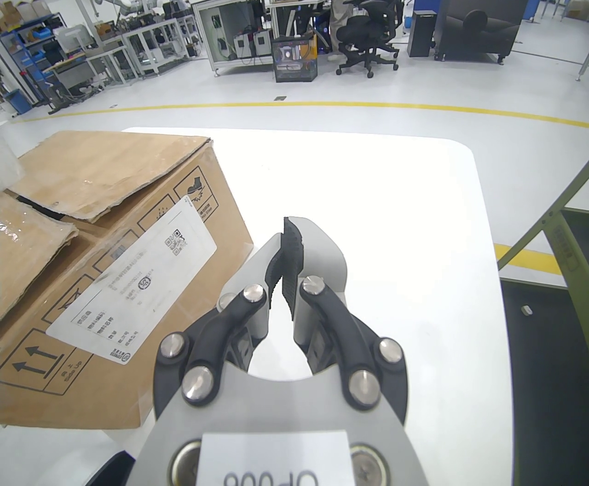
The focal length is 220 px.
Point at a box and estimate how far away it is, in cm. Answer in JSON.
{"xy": [113, 184], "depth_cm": 16.2}
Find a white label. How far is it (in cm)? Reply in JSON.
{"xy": [115, 314], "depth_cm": 15.5}
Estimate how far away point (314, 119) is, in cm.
188.3
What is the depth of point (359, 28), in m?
2.190
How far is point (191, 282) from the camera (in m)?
0.217
